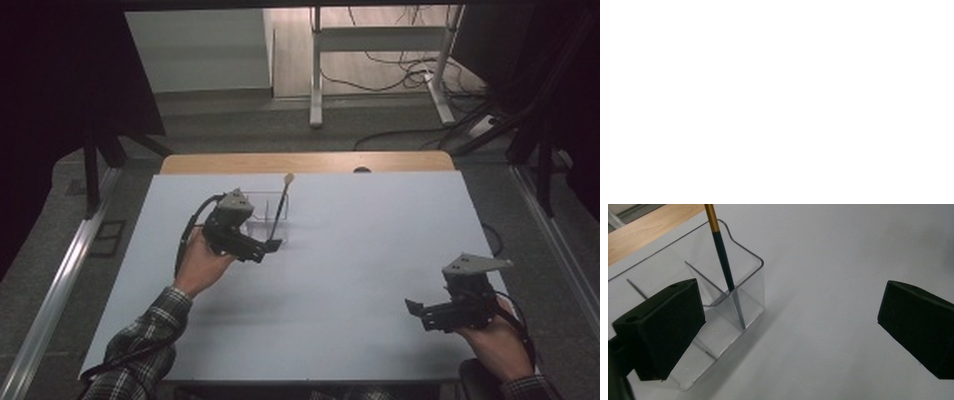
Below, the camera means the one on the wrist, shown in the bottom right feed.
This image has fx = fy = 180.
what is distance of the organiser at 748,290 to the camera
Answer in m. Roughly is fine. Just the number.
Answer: 0.16
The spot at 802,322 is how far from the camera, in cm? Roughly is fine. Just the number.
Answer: 22
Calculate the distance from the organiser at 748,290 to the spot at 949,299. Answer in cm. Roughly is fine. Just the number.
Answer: 28
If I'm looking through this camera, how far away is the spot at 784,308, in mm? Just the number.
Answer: 229
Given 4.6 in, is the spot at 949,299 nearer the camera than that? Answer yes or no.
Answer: No.
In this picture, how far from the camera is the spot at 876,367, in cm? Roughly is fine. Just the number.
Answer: 20
